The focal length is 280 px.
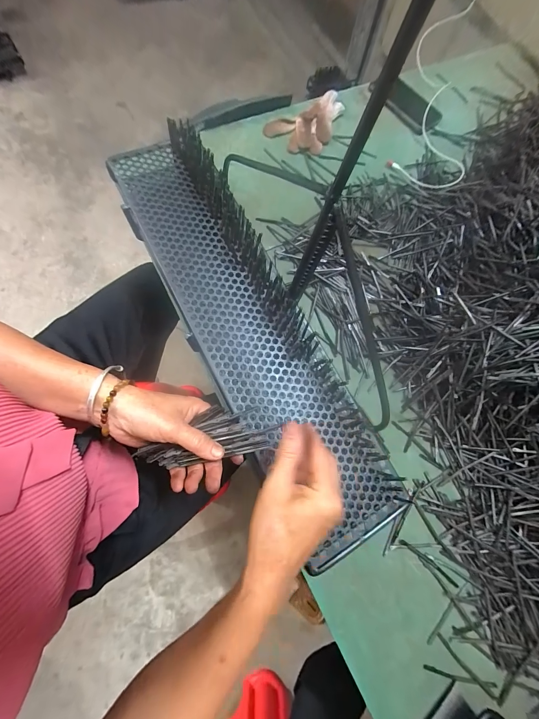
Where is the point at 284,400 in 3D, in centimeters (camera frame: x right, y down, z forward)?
(1.8, 5.1, 33.8)

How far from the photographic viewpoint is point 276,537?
0.217 meters

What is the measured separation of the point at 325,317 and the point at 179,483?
32.5 cm

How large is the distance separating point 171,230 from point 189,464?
12.16 inches

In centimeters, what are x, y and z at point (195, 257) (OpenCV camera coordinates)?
(-10.1, -13.9, 37.5)

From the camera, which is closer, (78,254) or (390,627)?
(390,627)

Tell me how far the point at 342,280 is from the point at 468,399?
26.9 cm

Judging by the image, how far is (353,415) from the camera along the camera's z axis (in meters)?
0.345

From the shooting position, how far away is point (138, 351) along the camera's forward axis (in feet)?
1.795

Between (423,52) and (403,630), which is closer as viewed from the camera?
(403,630)

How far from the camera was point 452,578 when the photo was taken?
1.240 feet

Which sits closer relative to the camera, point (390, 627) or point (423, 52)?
point (390, 627)

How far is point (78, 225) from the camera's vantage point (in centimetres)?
117.6

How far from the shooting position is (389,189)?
1.776ft

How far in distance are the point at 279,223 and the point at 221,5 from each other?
4.906 feet

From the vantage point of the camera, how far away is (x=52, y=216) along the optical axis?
3.917ft

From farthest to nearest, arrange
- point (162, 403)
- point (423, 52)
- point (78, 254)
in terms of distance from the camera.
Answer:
point (78, 254) → point (423, 52) → point (162, 403)

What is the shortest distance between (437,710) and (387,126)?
94.6 centimetres

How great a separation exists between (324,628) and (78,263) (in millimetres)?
1573

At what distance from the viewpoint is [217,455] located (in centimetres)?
27.5

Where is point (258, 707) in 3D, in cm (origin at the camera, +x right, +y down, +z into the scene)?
(-3.1, 94.9, 75.2)

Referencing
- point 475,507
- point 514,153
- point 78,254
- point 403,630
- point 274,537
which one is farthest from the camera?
point 78,254

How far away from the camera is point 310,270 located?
31.3 centimetres
